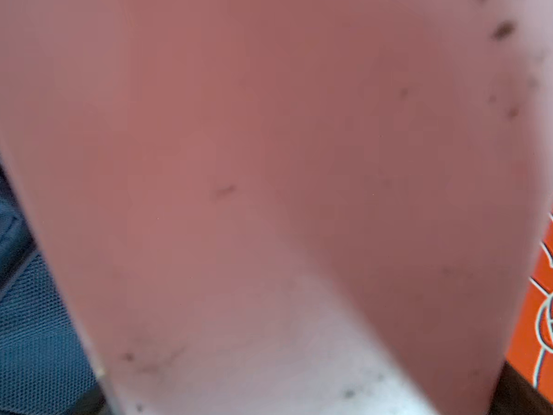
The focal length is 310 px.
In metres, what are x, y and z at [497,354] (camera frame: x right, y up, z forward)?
(0.045, -0.028, 0.061)

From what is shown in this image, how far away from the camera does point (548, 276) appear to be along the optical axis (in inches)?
22.33

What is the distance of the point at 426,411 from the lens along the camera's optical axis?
0.064 metres

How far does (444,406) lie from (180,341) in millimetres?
53

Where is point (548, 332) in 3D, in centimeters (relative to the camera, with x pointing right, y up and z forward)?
(50.7, -21.9, 54.6)

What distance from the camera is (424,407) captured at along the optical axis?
0.209 feet

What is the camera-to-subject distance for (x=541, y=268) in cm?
57.7

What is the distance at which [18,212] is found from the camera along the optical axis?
0.710 ft

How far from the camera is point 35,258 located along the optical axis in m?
0.228

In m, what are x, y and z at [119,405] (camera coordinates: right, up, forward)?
(-0.027, -0.033, 0.062)

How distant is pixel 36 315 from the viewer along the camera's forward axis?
0.239 m

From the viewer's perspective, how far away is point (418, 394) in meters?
0.062

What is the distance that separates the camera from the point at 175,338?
5.9 centimetres

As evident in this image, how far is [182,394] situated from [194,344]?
10mm
